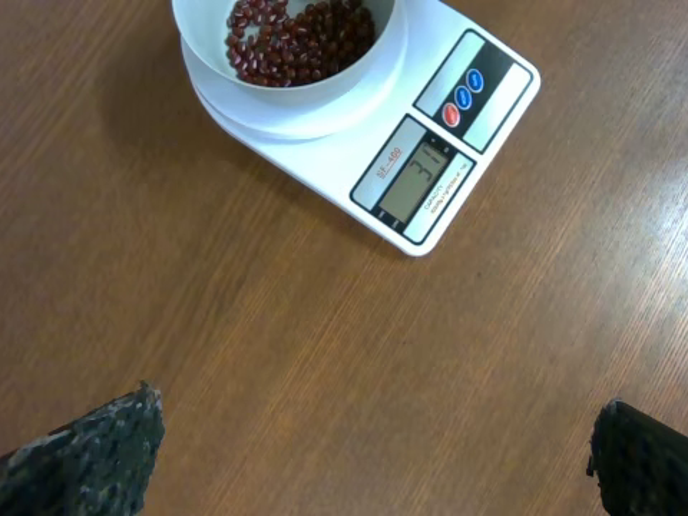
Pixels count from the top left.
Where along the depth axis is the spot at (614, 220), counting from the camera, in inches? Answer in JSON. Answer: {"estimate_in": 11.7}
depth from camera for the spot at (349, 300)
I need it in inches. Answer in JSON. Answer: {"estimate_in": 12.0}
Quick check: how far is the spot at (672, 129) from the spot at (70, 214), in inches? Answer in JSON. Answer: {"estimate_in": 16.4}
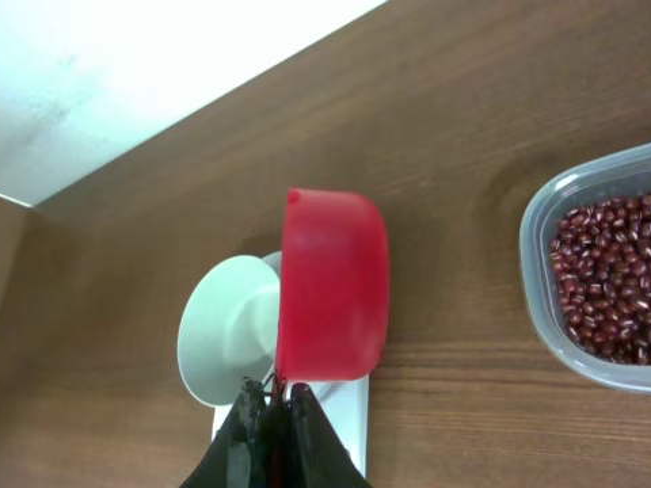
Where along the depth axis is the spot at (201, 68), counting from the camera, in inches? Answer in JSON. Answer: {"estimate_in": 23.5}
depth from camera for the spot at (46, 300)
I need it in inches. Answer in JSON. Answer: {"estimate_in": 29.7}
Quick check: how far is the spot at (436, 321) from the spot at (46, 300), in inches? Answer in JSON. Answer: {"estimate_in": 28.4}
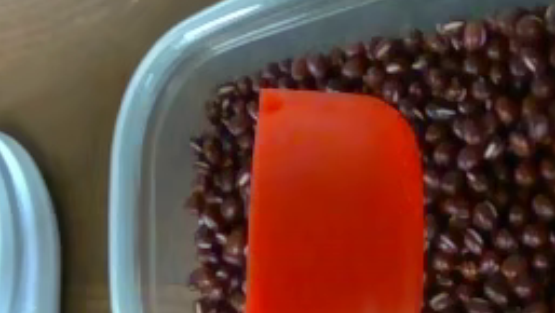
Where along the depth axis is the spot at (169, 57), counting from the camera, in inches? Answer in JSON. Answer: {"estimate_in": 8.2}
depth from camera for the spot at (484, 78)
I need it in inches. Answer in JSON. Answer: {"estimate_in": 6.9}
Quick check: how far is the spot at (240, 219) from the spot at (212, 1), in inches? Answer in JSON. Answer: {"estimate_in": 5.3}
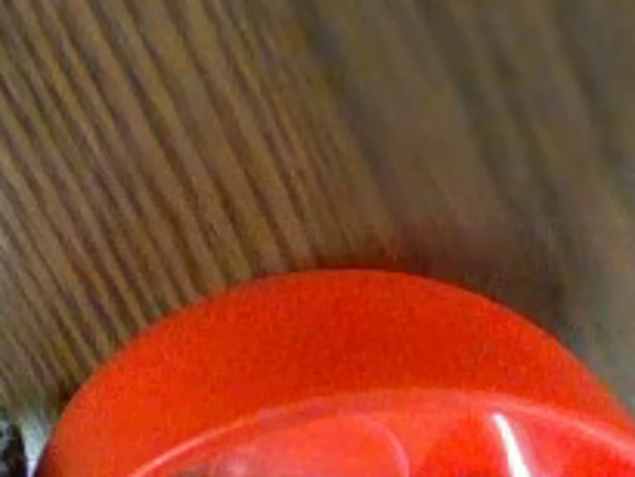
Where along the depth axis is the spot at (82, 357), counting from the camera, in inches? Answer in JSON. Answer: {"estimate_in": 3.9}
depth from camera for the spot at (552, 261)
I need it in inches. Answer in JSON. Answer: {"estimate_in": 4.4}
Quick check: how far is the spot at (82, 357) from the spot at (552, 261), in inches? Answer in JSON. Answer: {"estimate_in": 1.9}
